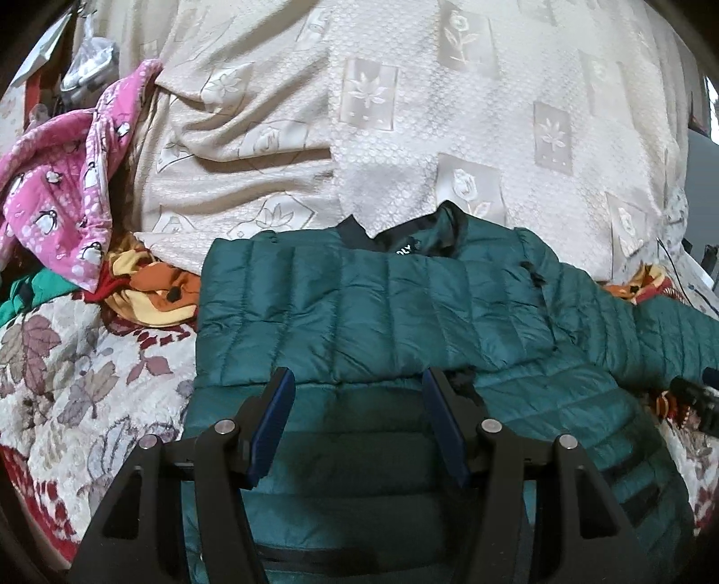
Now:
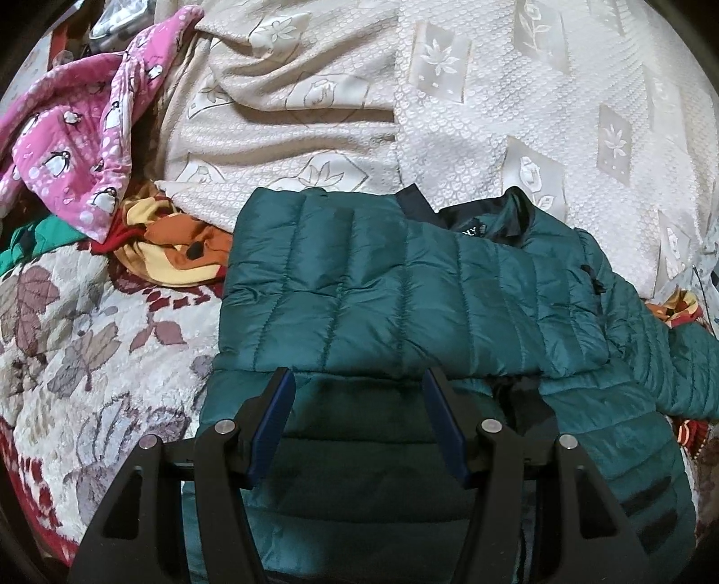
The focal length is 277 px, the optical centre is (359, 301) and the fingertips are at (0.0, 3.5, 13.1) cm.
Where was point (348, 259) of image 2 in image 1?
[291, 291]
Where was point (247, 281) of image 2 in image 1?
[214, 317]
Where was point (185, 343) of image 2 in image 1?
[172, 372]
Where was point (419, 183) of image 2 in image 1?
[358, 213]
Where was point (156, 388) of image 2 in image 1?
[150, 410]
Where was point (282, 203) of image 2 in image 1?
[236, 250]
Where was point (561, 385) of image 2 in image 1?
[499, 377]
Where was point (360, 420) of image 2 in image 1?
[303, 417]
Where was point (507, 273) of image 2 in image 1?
[437, 283]
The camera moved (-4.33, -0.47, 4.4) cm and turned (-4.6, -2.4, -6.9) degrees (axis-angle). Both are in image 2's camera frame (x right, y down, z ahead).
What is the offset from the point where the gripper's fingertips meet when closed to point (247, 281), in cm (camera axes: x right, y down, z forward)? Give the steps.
Same point in image 1: (214, 317)
Lens distortion: too large to triangulate
Depth by eye ≈ 20.7 cm
Right of the camera ≈ -8.9 cm
Down from the camera ≈ -1.6 cm
Offset = (right, down, depth) − fingertips = (-8.9, -1.6, 20.7) − (0.0, 3.5, 13.1) = (-8.9, -5.1, 7.6) cm
Between the fingers? no
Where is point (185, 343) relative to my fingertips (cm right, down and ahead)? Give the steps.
Same point in image 1: (172, 372)
Lens distortion: too large to triangulate
Depth by eye ≈ 22.3 cm
Right of the camera ≈ -16.5 cm
Down from the camera ≈ 4.0 cm
Offset = (right, down, depth) − fingertips = (-16.5, 4.0, 22.3) − (0.0, 3.5, 13.1) = (-16.5, 0.5, 9.2) cm
Between the fingers? no
